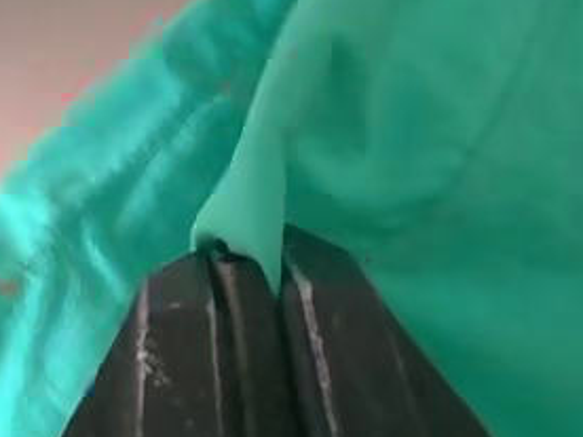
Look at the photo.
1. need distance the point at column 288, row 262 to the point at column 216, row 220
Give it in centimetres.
around 1.1 centimetres
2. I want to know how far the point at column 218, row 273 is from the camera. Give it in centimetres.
around 7.8 centimetres
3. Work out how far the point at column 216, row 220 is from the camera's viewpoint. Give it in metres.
around 0.086 metres
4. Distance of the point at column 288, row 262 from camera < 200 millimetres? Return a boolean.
true
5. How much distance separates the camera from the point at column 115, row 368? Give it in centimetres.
around 6.6 centimetres
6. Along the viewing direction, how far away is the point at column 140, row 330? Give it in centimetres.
around 6.8 centimetres
